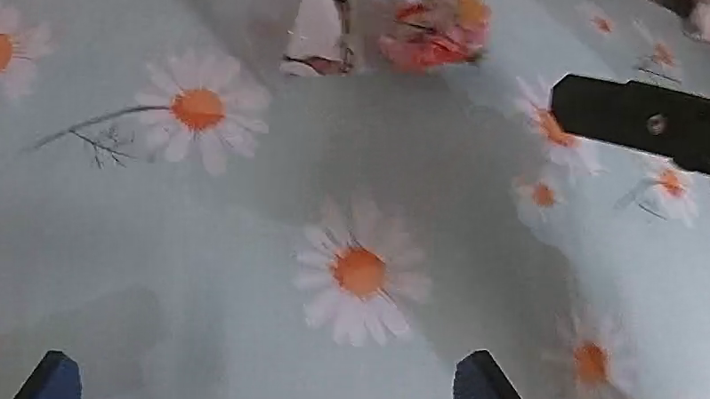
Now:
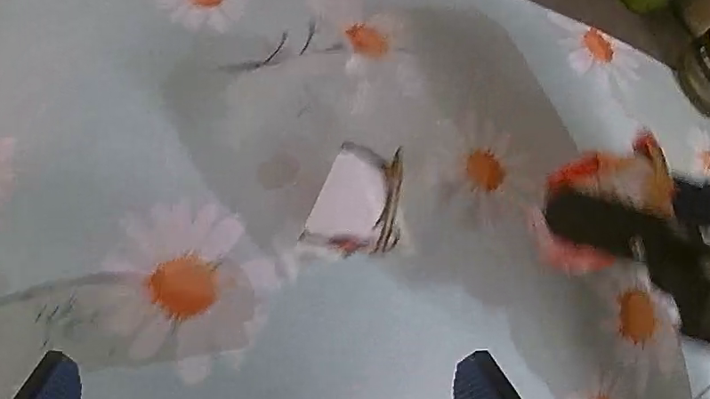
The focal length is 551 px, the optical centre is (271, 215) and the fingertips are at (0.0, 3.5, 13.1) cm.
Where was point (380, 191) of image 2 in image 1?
[338, 25]
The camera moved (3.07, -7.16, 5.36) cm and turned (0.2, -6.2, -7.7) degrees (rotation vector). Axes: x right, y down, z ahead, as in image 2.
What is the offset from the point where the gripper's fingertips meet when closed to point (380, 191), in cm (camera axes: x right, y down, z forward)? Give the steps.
In image 1: (338, 25)
Lens distortion: too large to triangulate
Depth ≈ 17.4 cm
Right of the camera = (x - centre x) · depth / focal length = (380 - 271) · 17.4 / 551 = 3.4 cm
Down from the camera = (y - centre y) · depth / focal length = (191 - 215) · 17.4 / 551 = -0.8 cm
From the fingertips = (right, down, depth) - fingertips = (3.4, -0.8, 17.4) - (0.0, 3.5, 13.1) = (3.4, -4.3, 4.3) cm
Between the fingers? no
